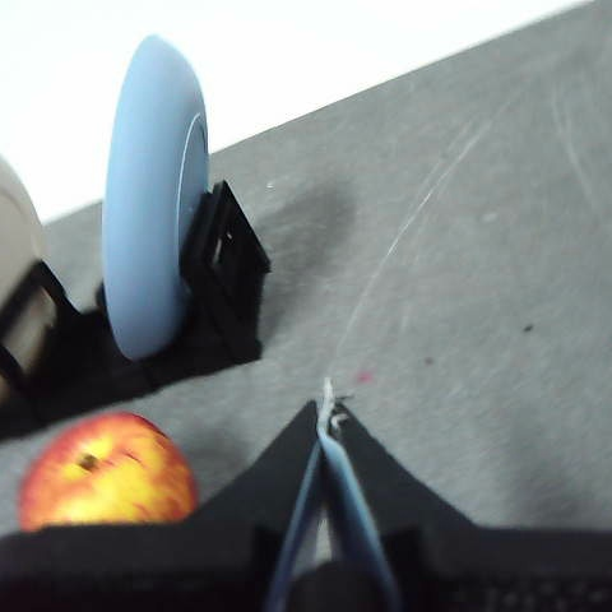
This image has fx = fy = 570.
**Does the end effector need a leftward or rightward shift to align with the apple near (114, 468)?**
left

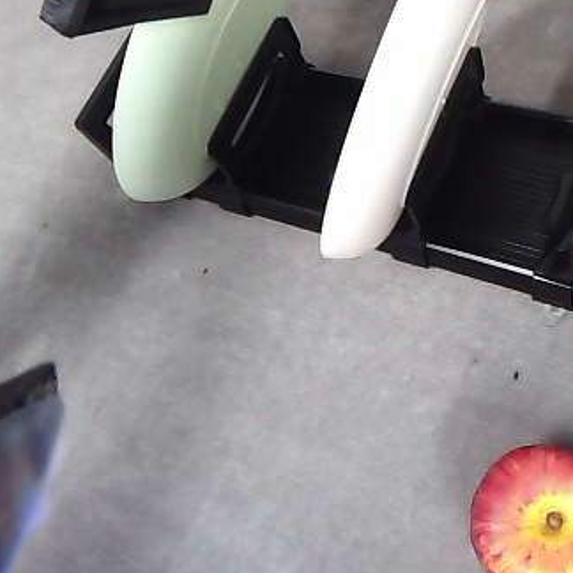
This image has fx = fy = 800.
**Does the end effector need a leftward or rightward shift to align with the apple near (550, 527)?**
right

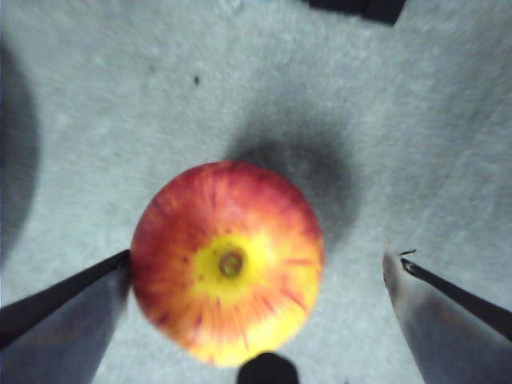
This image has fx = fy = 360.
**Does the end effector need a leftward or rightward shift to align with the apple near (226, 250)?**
left

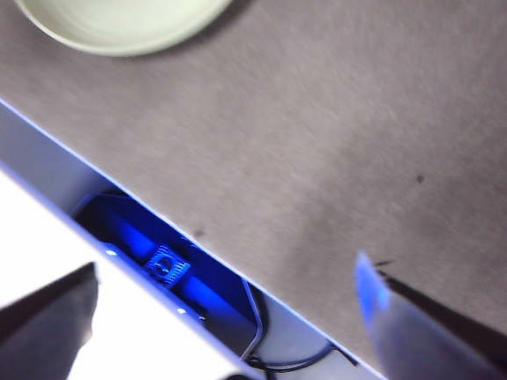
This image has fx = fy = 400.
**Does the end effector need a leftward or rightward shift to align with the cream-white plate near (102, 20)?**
left

